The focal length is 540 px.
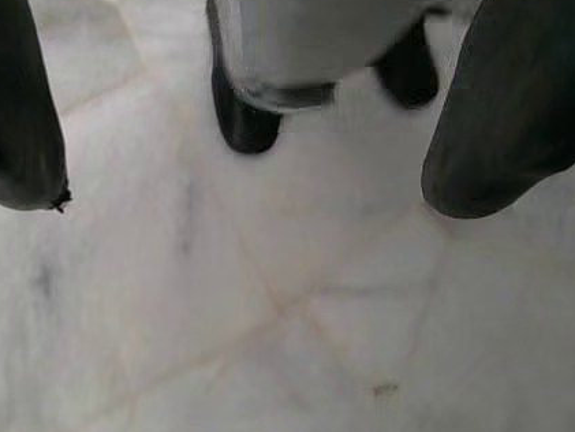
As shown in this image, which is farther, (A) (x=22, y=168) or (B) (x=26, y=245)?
(B) (x=26, y=245)

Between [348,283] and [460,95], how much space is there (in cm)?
55.8

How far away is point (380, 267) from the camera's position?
649mm

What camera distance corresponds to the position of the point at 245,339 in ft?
2.001

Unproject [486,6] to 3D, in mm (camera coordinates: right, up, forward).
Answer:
(30, 31, 87)

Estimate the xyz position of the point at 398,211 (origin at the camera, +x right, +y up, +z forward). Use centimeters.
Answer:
(12.8, 0.5, 65.6)

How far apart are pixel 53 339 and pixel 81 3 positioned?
0.364m

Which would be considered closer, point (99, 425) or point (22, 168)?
point (22, 168)

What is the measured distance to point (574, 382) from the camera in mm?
811

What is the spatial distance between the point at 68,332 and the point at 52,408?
0.084 metres

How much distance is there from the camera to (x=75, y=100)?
574 mm

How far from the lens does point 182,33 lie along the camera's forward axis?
1.976 ft

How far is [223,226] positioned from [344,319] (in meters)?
0.178

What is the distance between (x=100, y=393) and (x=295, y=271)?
257 mm

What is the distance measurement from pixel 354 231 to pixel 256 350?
178 millimetres

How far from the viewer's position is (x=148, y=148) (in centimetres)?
59.2

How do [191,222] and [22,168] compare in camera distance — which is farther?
[191,222]

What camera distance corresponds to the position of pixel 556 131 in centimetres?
7.5

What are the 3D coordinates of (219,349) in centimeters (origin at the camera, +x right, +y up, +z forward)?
(-7.7, -15.0, 60.3)

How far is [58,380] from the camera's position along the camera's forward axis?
1.846ft

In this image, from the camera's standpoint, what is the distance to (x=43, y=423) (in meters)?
0.557
